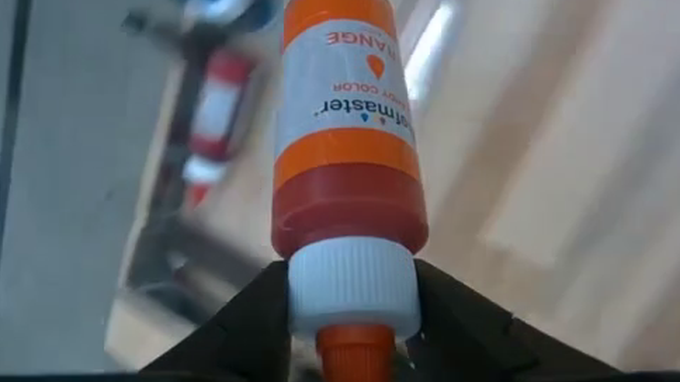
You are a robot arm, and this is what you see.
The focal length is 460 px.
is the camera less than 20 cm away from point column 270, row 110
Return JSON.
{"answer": false}
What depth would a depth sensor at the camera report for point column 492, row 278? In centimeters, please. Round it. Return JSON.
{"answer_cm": 31}
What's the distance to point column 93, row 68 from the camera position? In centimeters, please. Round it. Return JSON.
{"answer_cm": 157}
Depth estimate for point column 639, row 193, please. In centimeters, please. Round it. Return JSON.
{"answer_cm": 27}
